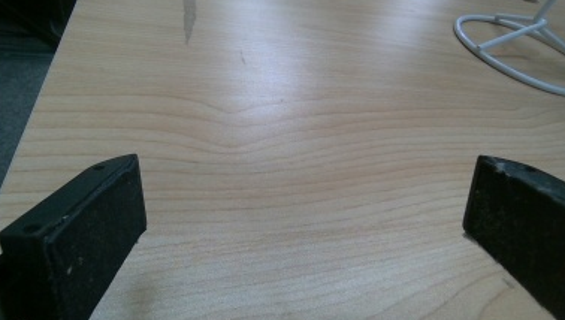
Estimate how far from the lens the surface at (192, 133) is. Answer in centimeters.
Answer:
Looks like 16.0cm.
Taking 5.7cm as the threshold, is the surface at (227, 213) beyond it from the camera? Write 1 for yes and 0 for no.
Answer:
1
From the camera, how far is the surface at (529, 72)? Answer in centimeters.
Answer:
I'd estimate 29.6cm.
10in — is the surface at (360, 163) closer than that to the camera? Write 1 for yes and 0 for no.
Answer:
1
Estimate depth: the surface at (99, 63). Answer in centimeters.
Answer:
It's roughly 17.9cm from the lens.
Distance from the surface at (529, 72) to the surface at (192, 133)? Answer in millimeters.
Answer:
Best guess: 306mm.
